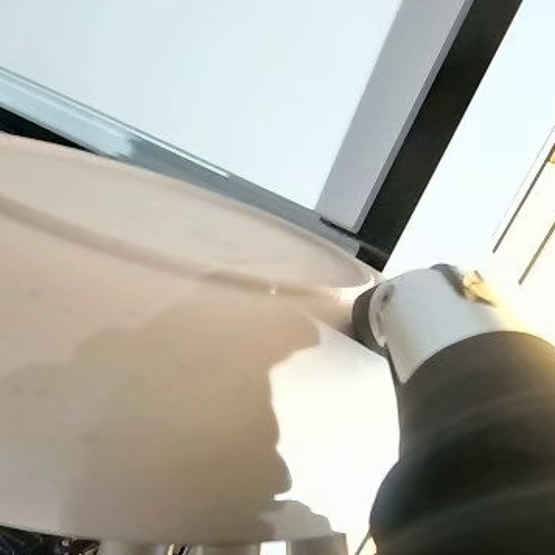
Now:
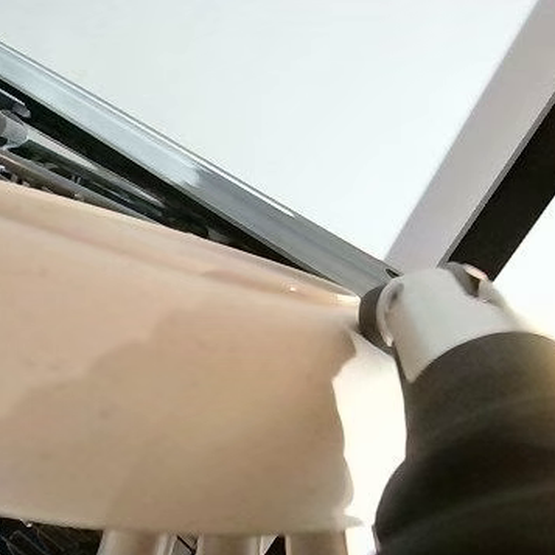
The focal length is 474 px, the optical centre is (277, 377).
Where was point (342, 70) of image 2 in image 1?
[253, 32]
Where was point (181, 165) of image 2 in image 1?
[114, 137]
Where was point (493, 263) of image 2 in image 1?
[409, 202]
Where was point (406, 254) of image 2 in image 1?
[332, 204]
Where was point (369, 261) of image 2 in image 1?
[301, 215]
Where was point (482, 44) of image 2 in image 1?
out of view
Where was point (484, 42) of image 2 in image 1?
out of view
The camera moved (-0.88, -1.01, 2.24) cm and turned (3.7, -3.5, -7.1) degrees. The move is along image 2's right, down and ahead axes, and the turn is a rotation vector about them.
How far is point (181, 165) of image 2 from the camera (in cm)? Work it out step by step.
In image 1: (114, 137)
Lens distortion: small
Corrected for the turn = (114, 137) rotated by (-3.7, 3.5, 7.1) degrees = (177, 162)
Shift in x = 177 - 181 = -4 px, too small to triangulate
Depth ≈ 31.0 cm
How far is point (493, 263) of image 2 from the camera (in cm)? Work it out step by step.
In image 1: (409, 202)
Lens distortion: small
Corrected for the turn = (409, 202) rotated by (-3.7, 3.5, 7.1) degrees = (457, 252)
Shift in x = 457 - 493 = -36 px
Pixels from centre = 457 - 277 = 180 px
Depth = (focal length · move right - pixels from centre · move ahead) / shift = (474 · (-0.88) - 180 · 2.24) / (-36) = (-417.12 - 403.2) / (-36) = -820.32 / (-36) = 22.8 cm
